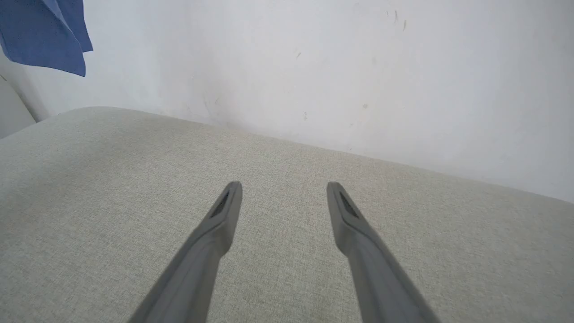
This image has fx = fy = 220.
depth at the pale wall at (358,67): 42 cm.
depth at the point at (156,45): 51 cm.
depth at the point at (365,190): 29 cm.
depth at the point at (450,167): 48 cm.
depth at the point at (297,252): 21 cm.
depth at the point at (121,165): 30 cm.
